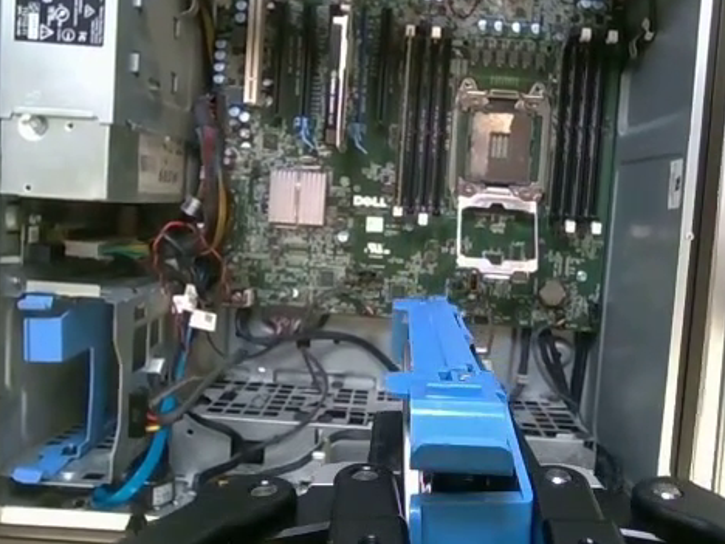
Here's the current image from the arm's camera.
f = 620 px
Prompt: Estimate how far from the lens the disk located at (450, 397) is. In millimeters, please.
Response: 128 mm

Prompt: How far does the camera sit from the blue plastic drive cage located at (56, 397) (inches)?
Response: 17.2 in

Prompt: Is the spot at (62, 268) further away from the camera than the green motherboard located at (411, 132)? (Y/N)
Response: N

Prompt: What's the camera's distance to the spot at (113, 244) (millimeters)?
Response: 440 mm

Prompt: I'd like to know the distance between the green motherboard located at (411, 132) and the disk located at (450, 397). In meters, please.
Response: 0.388 m

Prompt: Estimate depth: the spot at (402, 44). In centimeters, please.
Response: 48.2 cm

